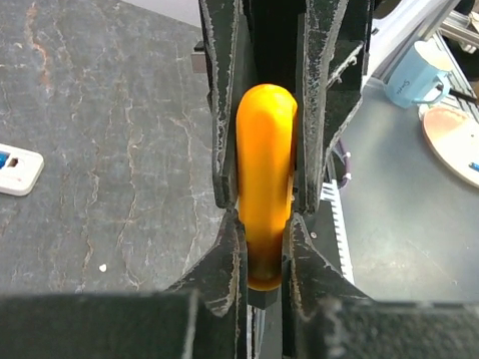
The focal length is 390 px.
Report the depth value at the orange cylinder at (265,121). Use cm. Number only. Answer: 10.6
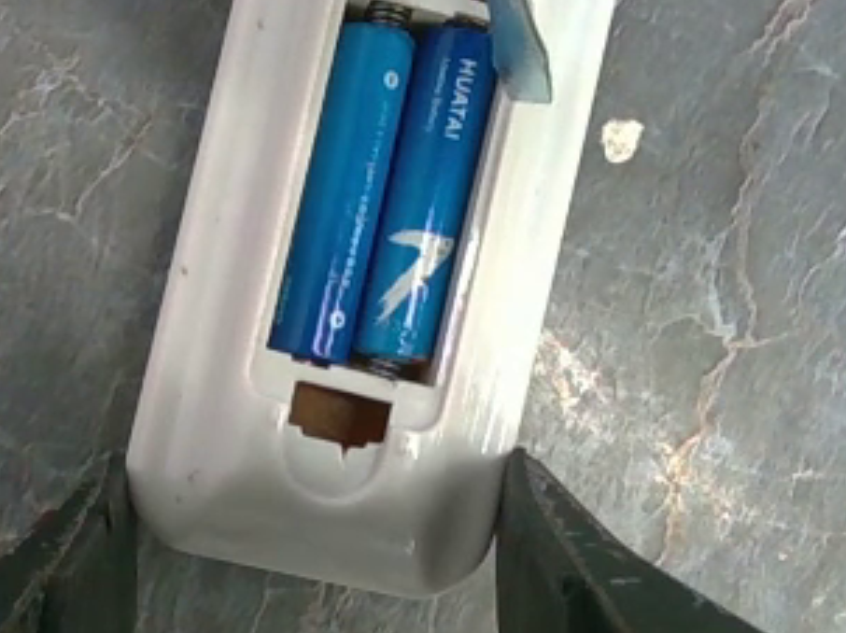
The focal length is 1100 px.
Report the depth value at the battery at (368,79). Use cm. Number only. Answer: 13.9
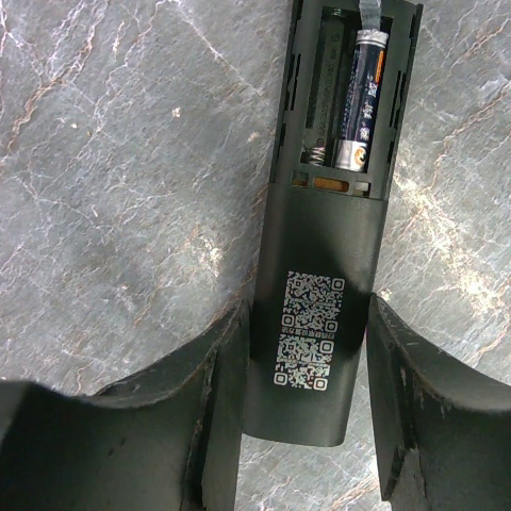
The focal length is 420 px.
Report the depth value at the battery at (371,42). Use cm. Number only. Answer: 12.3
